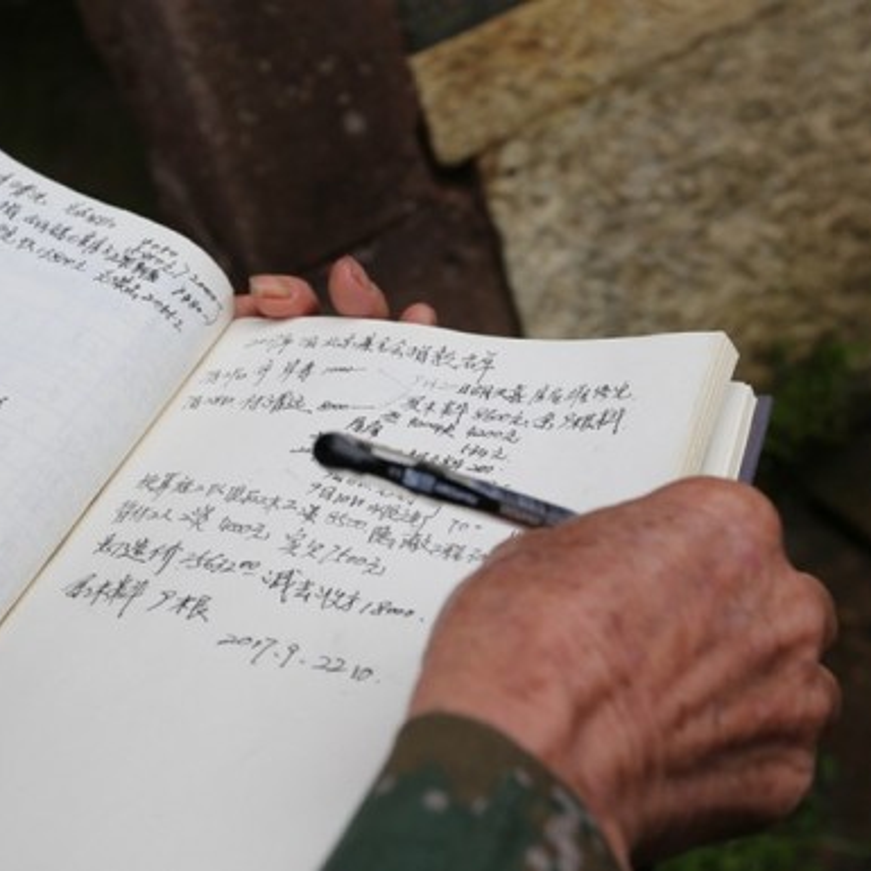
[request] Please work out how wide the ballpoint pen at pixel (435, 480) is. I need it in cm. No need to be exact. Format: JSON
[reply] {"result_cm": 1}
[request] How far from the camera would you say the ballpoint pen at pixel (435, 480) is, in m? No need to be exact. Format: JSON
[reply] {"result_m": 0.87}
